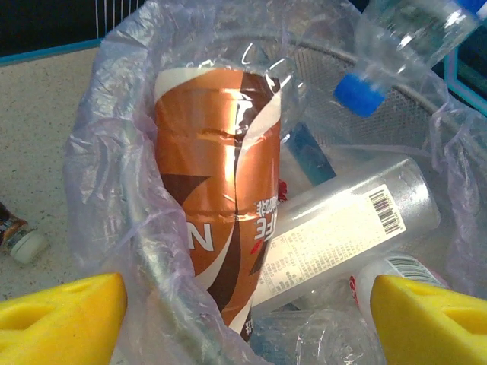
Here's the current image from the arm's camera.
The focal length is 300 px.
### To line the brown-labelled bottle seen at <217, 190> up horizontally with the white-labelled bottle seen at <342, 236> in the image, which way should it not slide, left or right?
left

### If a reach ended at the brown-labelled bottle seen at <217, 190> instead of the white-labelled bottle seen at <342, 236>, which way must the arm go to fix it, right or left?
right

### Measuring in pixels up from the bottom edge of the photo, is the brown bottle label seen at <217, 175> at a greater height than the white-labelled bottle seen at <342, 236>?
yes

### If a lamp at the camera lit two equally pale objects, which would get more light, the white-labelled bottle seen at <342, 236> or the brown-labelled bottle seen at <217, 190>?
the brown-labelled bottle

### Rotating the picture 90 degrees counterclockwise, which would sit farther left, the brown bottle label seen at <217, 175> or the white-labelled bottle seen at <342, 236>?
the brown bottle label

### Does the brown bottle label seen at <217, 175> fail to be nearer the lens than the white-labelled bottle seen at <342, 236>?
no

